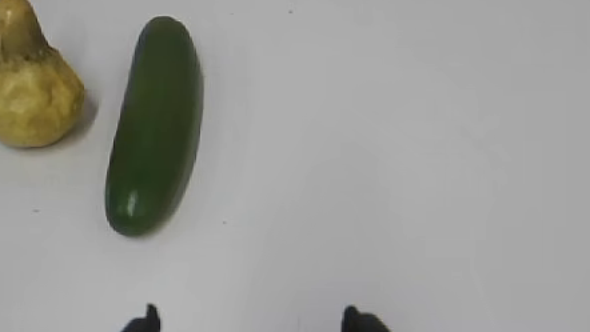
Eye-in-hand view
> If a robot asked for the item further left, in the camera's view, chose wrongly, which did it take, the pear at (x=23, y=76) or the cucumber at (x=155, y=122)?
the cucumber
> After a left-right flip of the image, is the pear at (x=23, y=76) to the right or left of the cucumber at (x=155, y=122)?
right
